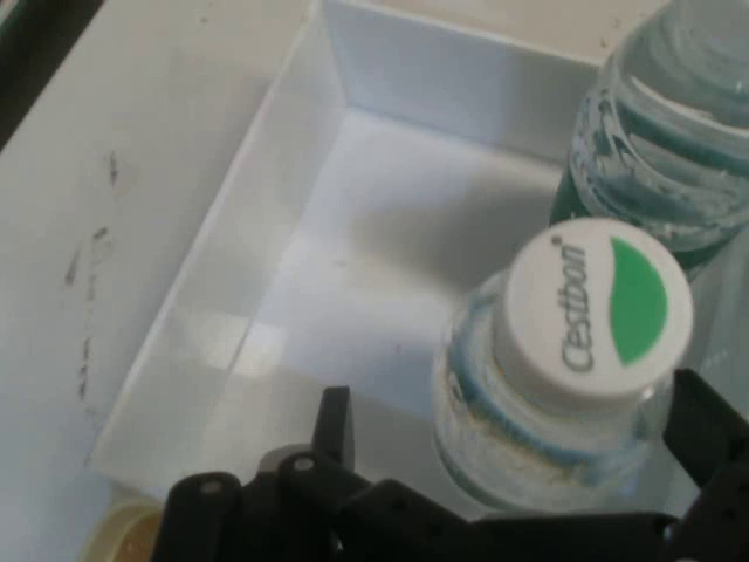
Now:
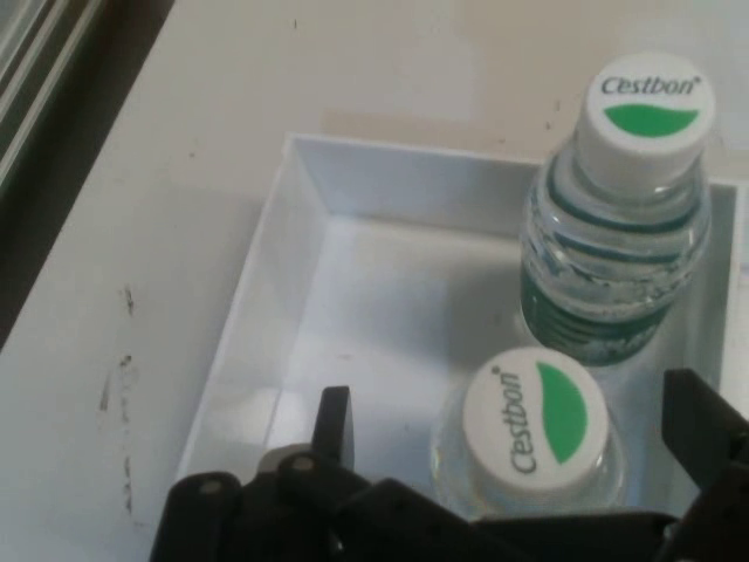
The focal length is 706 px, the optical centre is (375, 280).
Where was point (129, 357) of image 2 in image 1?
[104, 231]
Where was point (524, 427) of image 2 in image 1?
[584, 315]
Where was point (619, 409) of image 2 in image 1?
hidden
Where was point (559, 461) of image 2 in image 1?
[624, 362]
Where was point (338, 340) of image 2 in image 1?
[337, 245]
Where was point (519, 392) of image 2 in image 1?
[583, 271]
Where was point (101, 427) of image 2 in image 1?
[63, 302]
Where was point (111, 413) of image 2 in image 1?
[77, 288]
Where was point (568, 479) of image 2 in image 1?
[632, 384]
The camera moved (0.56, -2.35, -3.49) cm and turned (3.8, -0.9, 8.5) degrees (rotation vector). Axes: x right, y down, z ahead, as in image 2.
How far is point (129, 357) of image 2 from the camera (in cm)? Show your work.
Match in image 1: (104, 231)
Lens distortion: small
Without the rotation = (104, 231) rotated by (-3.8, 0.9, -8.5) degrees = (116, 317)
Disparity in y = 317 - 357 = -40 px
Pixels from centre = 317 - 280 = 37 px
Depth = (focal length * move down - pixels from centre * move ahead) / disparity = (706 * (-2.35) - 37 * (-3.49)) / (-40) = (-1659.1 - (-129.13)) / (-40) = -1529.97 / (-40) = 38.2 cm
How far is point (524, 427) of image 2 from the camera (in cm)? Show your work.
Match in image 1: (584, 315)
Lens distortion: small
Without the rotation = (584, 315) rotated by (-3.8, 0.9, -8.5) degrees = (603, 330)
Disparity in y = 330 - 427 = -97 px
Pixels from centre = 330 - 280 = 50 px
Depth = (focal length * move down - pixels from centre * move ahead) / disparity = (706 * (-2.35) - 50 * (-3.49)) / (-97) = (-1659.1 - (-174.5)) / (-97) = -1484.6 / (-97) = 15.3 cm
